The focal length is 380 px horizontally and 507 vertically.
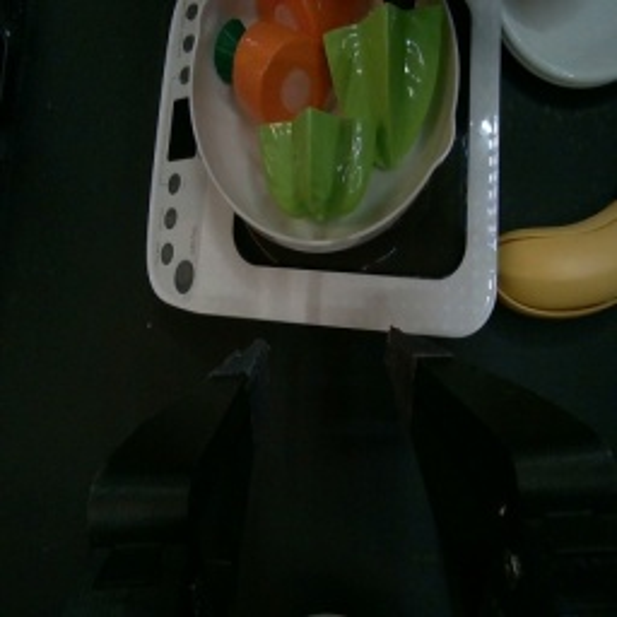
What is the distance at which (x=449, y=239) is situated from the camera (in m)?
0.180

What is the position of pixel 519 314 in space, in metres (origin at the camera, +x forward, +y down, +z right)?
(0.194, 0.003, 0.108)

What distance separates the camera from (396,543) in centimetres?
19.3

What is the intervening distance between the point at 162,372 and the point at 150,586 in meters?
0.165

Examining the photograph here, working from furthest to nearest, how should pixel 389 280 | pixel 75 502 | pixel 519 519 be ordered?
pixel 75 502
pixel 389 280
pixel 519 519

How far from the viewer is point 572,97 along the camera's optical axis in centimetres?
20.8

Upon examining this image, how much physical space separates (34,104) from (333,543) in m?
0.284

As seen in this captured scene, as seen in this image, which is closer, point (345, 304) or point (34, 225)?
point (345, 304)

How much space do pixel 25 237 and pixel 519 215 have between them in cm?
29.9

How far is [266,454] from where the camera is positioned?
0.207 metres

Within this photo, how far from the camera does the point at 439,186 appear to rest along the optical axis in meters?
0.185

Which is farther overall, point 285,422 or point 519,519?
point 285,422

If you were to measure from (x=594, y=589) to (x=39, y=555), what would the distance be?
0.856 feet

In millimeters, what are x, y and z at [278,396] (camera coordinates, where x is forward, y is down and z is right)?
(210, 37, -18)

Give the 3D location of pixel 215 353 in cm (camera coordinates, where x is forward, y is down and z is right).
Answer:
(21.7, 2.0, -5.4)

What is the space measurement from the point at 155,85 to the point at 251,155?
104 millimetres

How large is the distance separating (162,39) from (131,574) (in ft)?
0.844

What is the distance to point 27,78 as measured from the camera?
0.843 ft

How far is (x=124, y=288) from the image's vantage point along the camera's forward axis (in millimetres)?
229

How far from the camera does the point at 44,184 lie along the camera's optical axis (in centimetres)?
24.5

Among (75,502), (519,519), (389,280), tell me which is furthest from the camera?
(75,502)

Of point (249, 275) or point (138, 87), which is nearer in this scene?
point (249, 275)

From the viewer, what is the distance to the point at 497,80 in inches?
7.27
